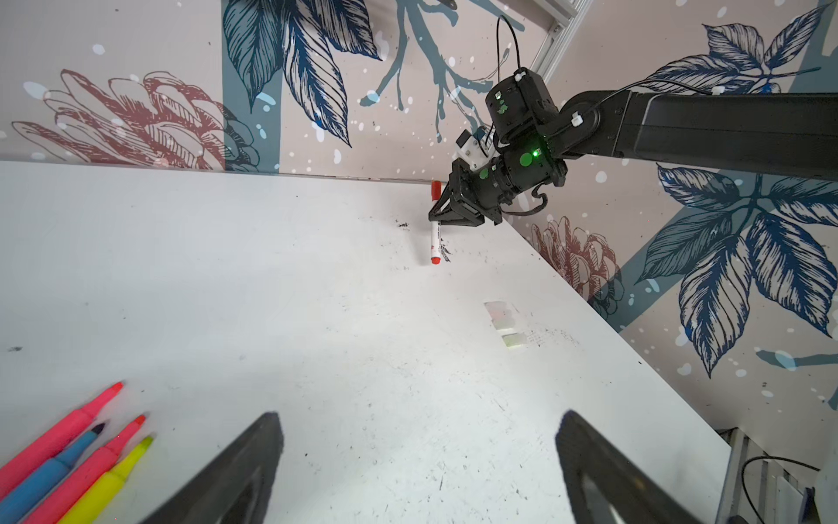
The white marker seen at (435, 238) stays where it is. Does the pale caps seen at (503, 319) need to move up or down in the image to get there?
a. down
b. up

b

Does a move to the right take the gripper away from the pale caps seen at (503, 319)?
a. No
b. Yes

a

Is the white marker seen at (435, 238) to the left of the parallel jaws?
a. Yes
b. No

b

